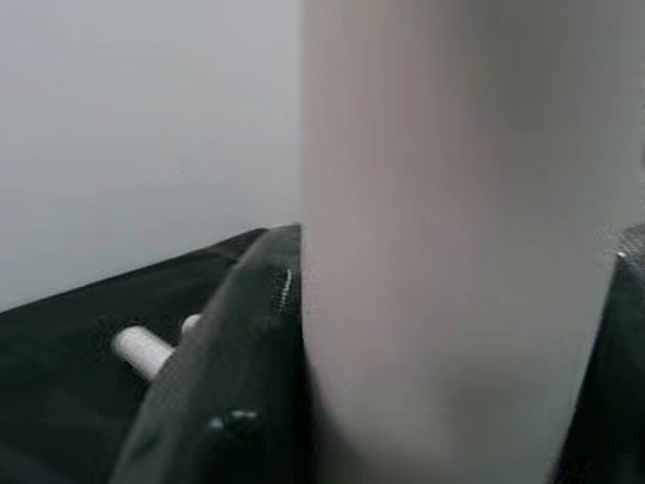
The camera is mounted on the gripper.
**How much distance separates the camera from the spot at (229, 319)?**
0.064m

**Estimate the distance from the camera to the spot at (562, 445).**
0.066m

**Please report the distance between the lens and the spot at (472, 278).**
0.053m

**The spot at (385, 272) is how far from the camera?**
0.054m

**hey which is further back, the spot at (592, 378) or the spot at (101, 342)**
the spot at (101, 342)

